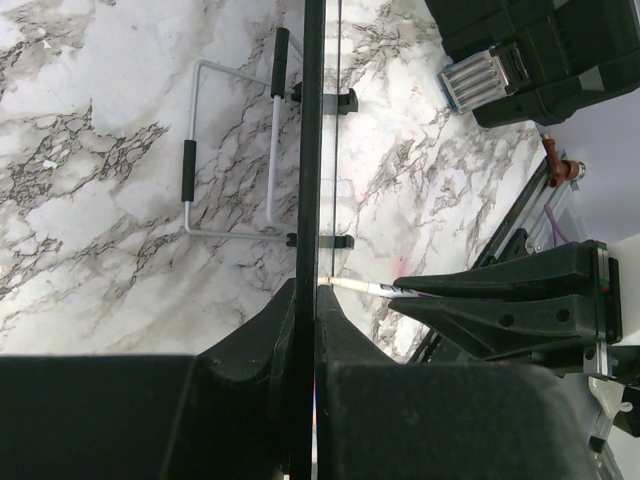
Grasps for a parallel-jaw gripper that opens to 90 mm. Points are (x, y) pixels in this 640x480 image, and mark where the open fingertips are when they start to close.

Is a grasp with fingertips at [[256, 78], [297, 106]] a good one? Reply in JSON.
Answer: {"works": true}

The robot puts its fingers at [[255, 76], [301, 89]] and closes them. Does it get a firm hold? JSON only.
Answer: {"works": true}

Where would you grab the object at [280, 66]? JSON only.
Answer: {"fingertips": [[250, 70], [304, 99]]}

